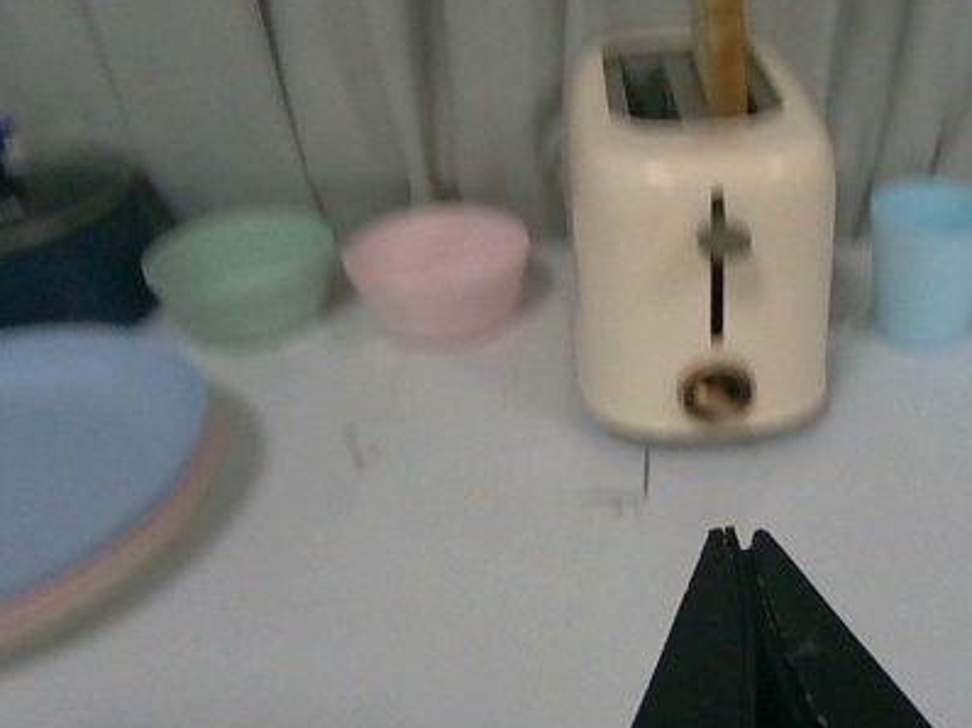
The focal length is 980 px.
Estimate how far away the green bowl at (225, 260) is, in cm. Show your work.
Physical size ≈ 11.3 cm
Edge pixels: (161, 303), (333, 246)
Size in pixels = √((333 − 161)² + (303 − 246)²) = 181 px
Depth = focal length × physical size ÷ size in pixels = 980 × 11.3 ÷ 181 = 61.2 cm
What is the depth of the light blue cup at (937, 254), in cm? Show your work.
Physical size ≈ 10.4 cm
Edge pixels: (937, 179), (937, 345)
Size in pixels = 345 − 179 = 166 px
Depth = focal length × physical size ÷ size in pixels = 980 × 10.4 ÷ 166 = 61.4 cm
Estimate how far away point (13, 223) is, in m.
0.566
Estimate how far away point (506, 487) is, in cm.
48.8
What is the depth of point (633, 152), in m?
0.446
